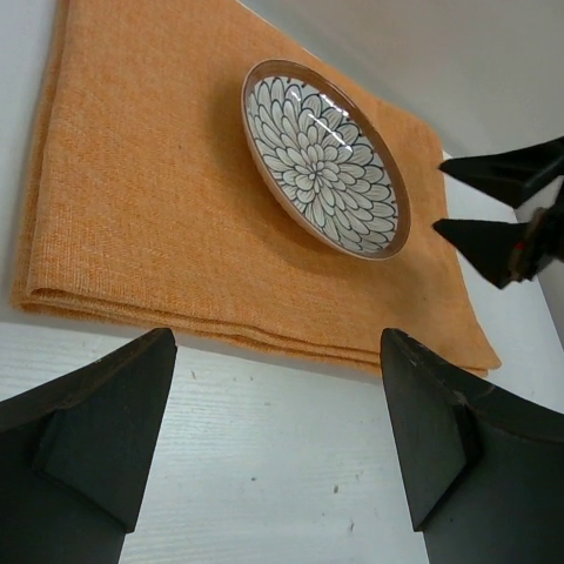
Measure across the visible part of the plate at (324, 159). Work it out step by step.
Actual size ~ 20.0 cm
Edges: (251, 69), (395, 253)
Size in pixels = sqrt((395 - 251)**2 + (253 - 69)**2) = 234 px
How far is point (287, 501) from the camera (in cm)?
28.8
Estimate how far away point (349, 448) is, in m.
0.342
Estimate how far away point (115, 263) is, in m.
0.244
